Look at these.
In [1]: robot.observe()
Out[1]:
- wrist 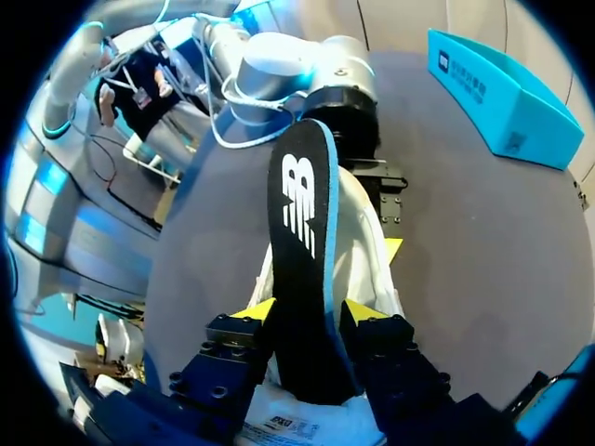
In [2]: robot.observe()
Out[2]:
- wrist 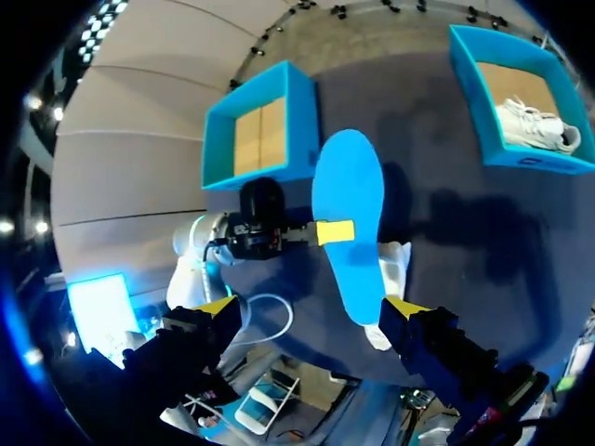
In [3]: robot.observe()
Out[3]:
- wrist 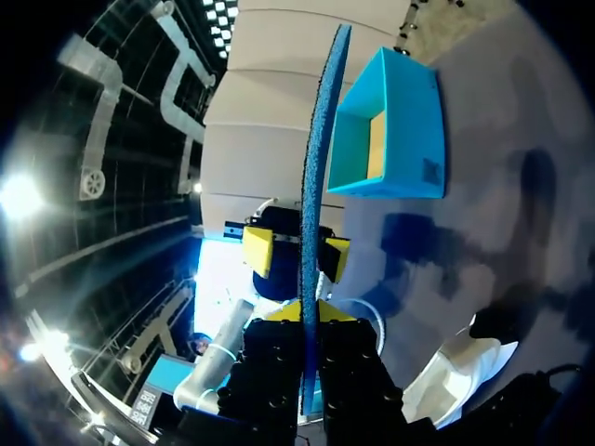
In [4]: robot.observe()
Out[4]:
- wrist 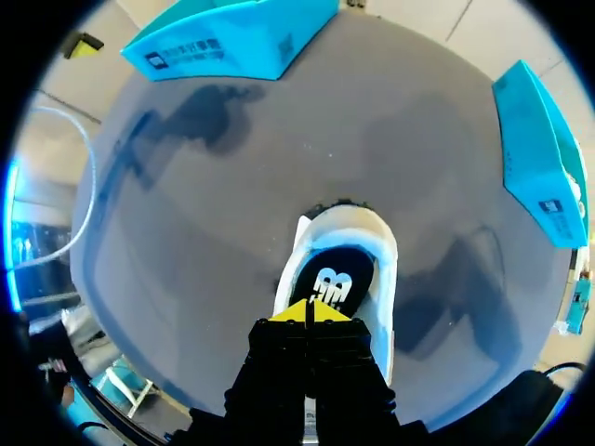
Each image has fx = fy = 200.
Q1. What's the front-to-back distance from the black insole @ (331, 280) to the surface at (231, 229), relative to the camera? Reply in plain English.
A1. Seen from the camera, the surface at (231, 229) lies further off than the black insole @ (331, 280) by about 3.3 inches.

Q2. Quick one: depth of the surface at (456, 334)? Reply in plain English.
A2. Along the camera's viewing axis, the surface at (456, 334) is 8.1 inches out.

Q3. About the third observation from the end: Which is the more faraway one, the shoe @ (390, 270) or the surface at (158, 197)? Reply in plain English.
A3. Of the pair the shoe @ (390, 270) and the surface at (158, 197), the one farther out is the surface at (158, 197).

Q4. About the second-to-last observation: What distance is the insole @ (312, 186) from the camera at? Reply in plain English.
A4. Relative to the camera, the insole @ (312, 186) sits at a depth of 3.0 inches.

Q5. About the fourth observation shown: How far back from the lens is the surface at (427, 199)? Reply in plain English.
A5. Relative to the camera, the surface at (427, 199) sits at a depth of 8.4 inches.

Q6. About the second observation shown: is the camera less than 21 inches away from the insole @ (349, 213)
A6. Yep.

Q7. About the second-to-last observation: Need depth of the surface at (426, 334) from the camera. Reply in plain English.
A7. The photo places the surface at (426, 334) at a depth of 11.4 inches.

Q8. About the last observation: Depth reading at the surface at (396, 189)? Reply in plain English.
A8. Looking through the camera, the surface at (396, 189) is about 8.5 inches away.

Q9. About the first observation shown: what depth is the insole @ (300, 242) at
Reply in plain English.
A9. Relative to the camera, the insole @ (300, 242) sits at a depth of 4.5 inches.

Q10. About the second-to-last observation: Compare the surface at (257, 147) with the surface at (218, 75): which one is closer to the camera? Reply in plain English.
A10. Of the surface at (257, 147) and the surface at (218, 75), the lower depth value goes to the surface at (257, 147).

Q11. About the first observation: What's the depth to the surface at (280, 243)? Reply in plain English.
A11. Measured from the camera, the surface at (280, 243) is 5.0 inches away.

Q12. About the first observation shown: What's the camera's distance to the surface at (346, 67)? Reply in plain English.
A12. The camera sees the surface at (346, 67) at a depth of 7.2 inches.

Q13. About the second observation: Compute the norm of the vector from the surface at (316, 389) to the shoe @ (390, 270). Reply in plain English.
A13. The distance from the surface at (316, 389) to the shoe @ (390, 270) is 82.6 inches.

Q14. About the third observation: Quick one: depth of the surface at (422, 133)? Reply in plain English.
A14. The camera's distance to the surface at (422, 133) comes out to 10.8 inches.

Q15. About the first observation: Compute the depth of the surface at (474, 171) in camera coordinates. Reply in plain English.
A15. Relative to the camera, the surface at (474, 171) sits at a depth of 8.0 inches.

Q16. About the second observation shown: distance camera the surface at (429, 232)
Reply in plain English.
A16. The surface at (429, 232) sits 14.8 inches from the camera.

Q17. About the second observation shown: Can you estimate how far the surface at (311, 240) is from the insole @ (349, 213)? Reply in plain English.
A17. In the real scene, the insole @ (349, 213) and the surface at (311, 240) are separated by 2.0 inches, point to point.

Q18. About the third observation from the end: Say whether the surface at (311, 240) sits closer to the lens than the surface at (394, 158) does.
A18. Yep.

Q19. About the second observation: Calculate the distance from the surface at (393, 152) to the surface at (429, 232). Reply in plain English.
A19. The distance from the surface at (393, 152) to the surface at (429, 232) is 7.8 inches.

